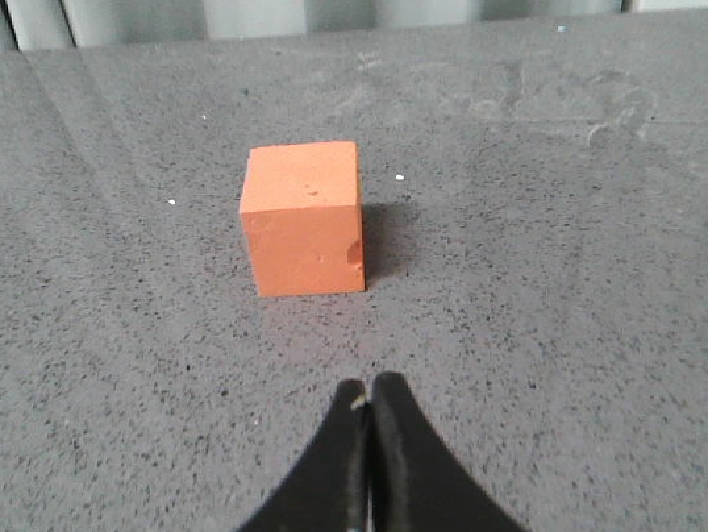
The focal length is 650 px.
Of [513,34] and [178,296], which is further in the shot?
[513,34]

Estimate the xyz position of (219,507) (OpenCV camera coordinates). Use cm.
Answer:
(-5.6, 10.1, 27.6)

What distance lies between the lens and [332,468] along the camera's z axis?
3.26 inches

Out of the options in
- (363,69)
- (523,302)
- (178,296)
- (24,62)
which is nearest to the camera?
(523,302)

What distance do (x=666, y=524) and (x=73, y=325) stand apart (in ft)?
0.988

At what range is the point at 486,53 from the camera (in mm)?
558

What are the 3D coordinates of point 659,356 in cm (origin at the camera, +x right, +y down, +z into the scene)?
(14.8, 4.4, 31.4)

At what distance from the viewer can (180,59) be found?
589mm

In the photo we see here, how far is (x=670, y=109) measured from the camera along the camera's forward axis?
1.550 ft

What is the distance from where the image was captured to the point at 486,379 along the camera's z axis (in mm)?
312

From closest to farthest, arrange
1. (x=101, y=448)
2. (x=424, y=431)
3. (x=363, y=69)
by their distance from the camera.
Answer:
(x=424, y=431) < (x=101, y=448) < (x=363, y=69)

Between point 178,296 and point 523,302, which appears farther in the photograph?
point 178,296

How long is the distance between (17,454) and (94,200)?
191 millimetres

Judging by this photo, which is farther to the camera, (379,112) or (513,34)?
(513,34)

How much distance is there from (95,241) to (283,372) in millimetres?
167

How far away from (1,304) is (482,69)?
0.395m

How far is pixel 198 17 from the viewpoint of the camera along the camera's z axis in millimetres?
626

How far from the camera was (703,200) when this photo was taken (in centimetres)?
39.6

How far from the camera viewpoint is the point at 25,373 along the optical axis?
1.105 feet

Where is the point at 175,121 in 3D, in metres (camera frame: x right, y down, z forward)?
(-0.139, -0.113, 0.509)

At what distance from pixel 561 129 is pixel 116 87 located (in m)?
0.367

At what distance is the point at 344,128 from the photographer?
48.7 centimetres

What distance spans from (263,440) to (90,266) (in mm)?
170
